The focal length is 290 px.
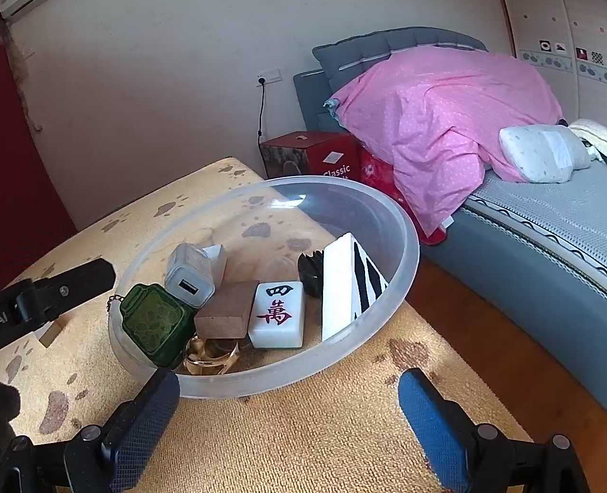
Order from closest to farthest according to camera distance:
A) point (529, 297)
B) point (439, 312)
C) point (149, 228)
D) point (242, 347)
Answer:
1. point (242, 347)
2. point (149, 228)
3. point (529, 297)
4. point (439, 312)

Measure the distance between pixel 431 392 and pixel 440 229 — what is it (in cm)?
111.7

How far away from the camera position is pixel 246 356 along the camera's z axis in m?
0.165

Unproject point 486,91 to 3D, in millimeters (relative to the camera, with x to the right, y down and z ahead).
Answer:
(772, -689, 946)

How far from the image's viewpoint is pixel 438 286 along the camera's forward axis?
43.89 inches

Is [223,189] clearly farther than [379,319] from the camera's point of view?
Yes

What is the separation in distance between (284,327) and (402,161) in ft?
3.700

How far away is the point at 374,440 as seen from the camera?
109 millimetres

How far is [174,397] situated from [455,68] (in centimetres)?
150.9

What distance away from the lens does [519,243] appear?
76.8cm

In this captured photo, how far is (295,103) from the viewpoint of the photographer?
171.4cm

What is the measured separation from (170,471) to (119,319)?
0.359 ft

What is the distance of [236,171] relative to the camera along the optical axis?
48.7 centimetres

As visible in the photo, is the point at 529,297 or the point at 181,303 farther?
the point at 529,297

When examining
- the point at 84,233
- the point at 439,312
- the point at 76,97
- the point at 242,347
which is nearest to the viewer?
the point at 242,347

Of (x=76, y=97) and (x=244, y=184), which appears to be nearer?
(x=244, y=184)

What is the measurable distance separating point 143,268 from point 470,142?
1.038m

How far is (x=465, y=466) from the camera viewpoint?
5.1cm

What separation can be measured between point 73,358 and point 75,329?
0.047 m

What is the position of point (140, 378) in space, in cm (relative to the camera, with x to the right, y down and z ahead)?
(-8.5, 6.6, 12.3)

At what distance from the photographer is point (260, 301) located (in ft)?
0.562

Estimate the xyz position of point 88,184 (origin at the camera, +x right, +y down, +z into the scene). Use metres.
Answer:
(-1.242, -0.416, 1.368)

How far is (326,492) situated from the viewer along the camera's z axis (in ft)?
0.302
